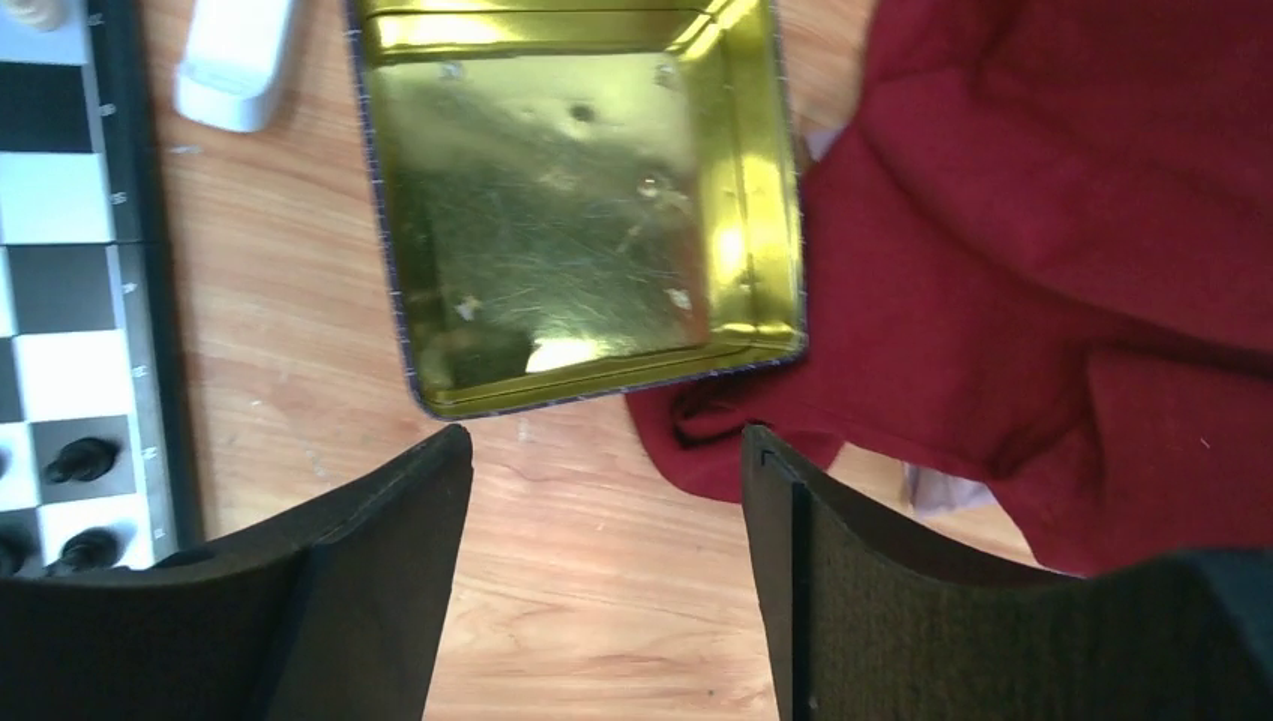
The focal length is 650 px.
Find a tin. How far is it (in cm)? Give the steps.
Location: (571, 226)
Edges: (380, 214), (794, 152)
Size in the image = √((794 - 380)² + (214 - 152)²) = 419 px
Physical size ≈ 17.9 cm
Distance from the camera = focal length · physical size / size in the image = 650 · 17.9 / 419 = 27.8 cm
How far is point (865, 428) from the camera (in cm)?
29.3
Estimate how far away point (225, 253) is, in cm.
26.3
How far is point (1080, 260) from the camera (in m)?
0.240
